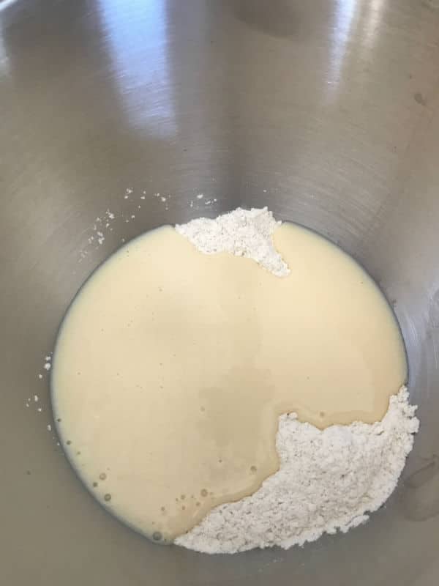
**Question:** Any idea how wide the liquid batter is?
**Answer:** 5.9 inches

